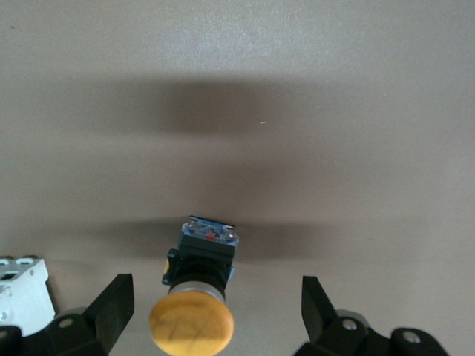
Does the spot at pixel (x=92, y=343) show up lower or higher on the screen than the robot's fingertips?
lower

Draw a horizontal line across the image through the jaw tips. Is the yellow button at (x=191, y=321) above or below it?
below

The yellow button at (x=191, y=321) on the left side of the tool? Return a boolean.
true

